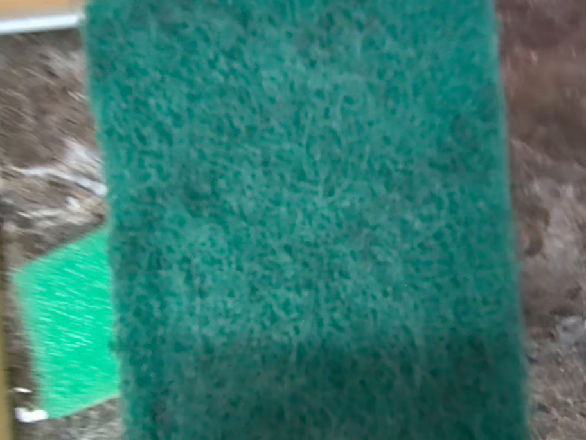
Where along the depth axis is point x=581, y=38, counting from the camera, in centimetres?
I'd estimate 17.8 cm.
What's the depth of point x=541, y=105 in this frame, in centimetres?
Close to 17.8 cm.
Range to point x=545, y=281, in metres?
Roughly 0.166 m from the viewpoint.
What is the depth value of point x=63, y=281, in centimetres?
Somewhere near 20.5 cm.
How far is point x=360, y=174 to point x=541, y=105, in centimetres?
14.9 cm
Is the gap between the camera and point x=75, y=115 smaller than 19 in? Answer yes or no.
yes
